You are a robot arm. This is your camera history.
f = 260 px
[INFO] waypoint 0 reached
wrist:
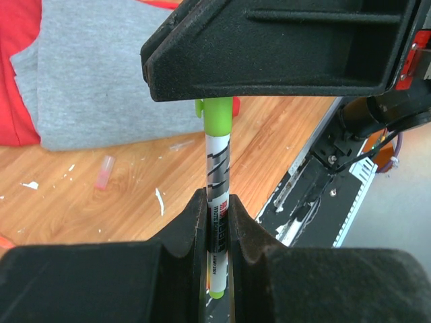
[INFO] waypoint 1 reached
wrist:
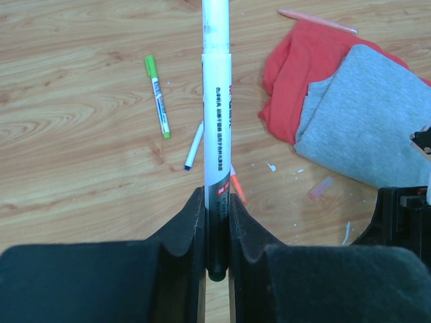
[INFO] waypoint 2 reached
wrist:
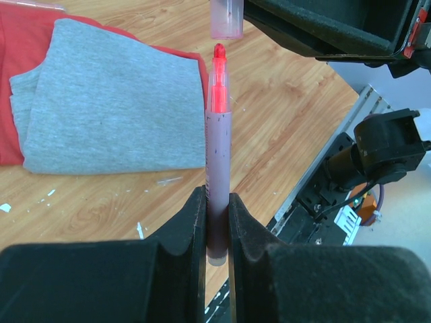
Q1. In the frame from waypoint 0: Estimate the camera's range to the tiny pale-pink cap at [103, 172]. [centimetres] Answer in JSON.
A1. {"answer_cm": 30.1}

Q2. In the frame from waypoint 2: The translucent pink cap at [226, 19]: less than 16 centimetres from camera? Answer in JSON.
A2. {"answer": true}

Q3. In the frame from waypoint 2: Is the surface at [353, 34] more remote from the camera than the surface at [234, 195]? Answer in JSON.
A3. {"answer": false}

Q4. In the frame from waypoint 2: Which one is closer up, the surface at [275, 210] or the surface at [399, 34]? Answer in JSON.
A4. {"answer": "surface at [399, 34]"}

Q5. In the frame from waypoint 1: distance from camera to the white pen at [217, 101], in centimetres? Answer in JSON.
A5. {"answer_cm": 9.0}

